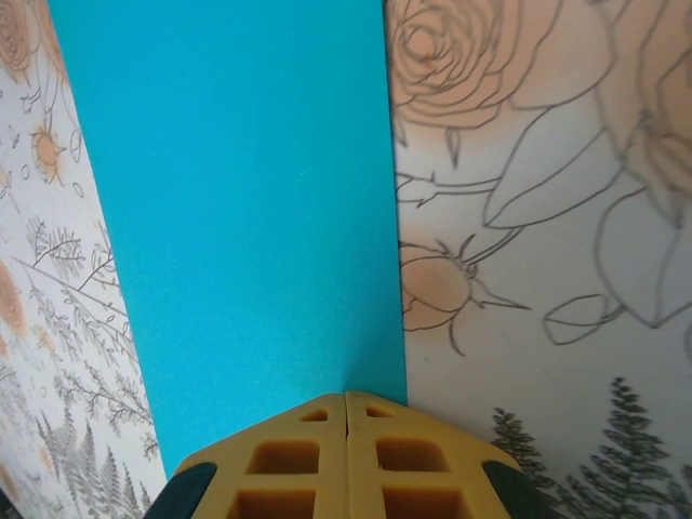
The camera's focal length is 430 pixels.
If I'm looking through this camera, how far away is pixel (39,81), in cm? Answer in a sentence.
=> Along the camera's viewing axis, pixel (39,81) is 13.0cm out.
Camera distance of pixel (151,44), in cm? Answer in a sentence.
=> In camera coordinates, pixel (151,44) has a depth of 9.3cm.
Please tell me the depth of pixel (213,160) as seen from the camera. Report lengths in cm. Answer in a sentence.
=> Pixel (213,160) sits 9.2cm from the camera.
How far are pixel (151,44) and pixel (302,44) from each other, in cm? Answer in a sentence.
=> The distance separating pixel (151,44) and pixel (302,44) is roughly 4.3cm.
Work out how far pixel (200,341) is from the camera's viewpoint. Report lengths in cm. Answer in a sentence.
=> The photo places pixel (200,341) at a depth of 11.8cm.
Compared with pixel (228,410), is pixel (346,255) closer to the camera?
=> Yep
